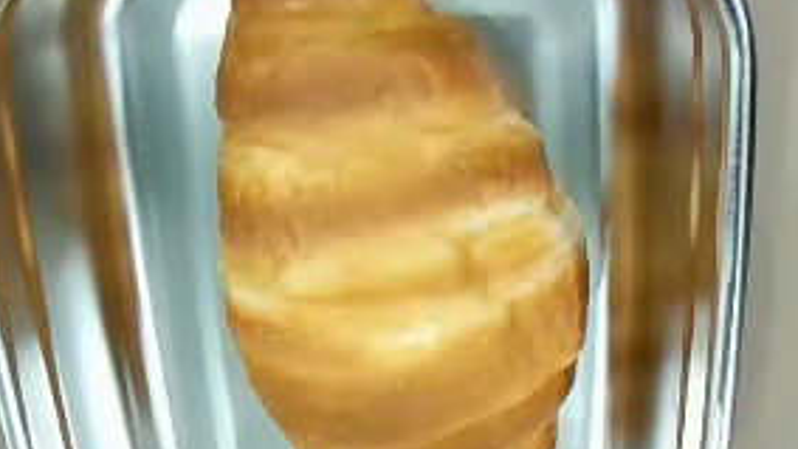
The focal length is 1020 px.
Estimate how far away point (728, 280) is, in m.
0.157
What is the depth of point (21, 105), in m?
0.174
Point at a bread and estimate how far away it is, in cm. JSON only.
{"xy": [399, 295], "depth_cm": 17.0}
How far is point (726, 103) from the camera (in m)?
0.147
